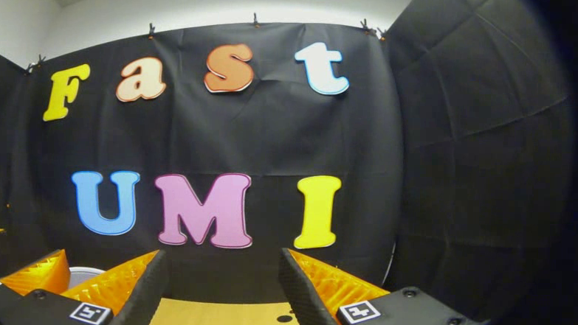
Input: pixel (102,203) further than 41 cm from cam
(Y/N)
Output: Y.
Input: Please tell me the depth of pixel (211,167) as seen from the camera. In cm, please.
Output: Its depth is about 64.6 cm.
Input: Pixel (294,124) and pixel (357,307): which one is nearer to the camera?
Output: Pixel (357,307) is nearer the lens.
Input: How far apart, point to point, are pixel (105,126) and pixel (102,203)? In cm, please.
Output: The distance is about 29.2 cm.
